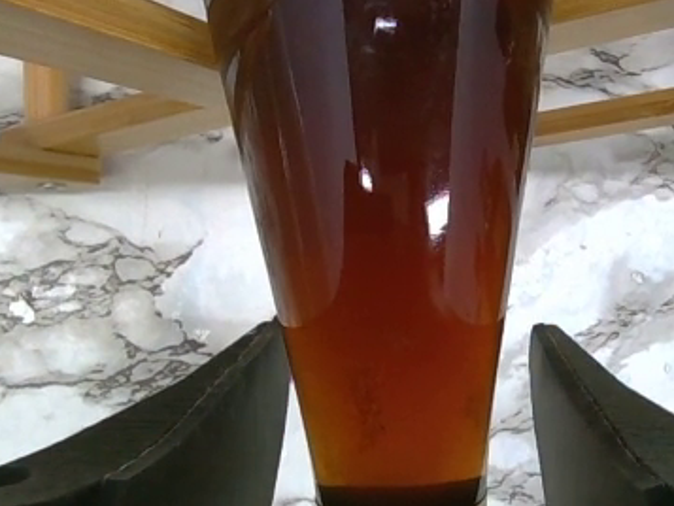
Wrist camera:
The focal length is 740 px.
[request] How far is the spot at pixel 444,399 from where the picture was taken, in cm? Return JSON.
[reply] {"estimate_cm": 10.7}
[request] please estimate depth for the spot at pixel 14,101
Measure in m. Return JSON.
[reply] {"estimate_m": 0.256}
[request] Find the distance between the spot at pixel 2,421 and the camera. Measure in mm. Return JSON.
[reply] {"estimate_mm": 247}
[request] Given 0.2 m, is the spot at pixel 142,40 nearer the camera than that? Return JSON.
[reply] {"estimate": true}
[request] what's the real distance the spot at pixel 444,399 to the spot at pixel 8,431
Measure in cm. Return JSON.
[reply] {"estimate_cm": 18.7}
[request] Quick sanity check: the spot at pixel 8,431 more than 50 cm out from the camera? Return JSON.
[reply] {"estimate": false}
